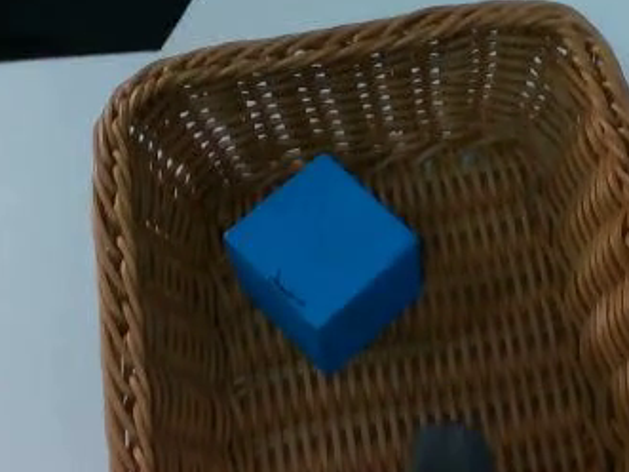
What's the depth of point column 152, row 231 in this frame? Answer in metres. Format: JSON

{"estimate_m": 0.429}

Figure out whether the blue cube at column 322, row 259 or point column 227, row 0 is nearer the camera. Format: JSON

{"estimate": "blue cube at column 322, row 259"}

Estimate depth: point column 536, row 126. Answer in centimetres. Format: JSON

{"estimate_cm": 45.3}

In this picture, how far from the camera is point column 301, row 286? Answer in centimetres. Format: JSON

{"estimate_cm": 39.4}

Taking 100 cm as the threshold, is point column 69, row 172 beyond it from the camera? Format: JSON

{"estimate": false}

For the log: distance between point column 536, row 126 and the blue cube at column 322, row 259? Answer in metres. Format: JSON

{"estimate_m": 0.114}

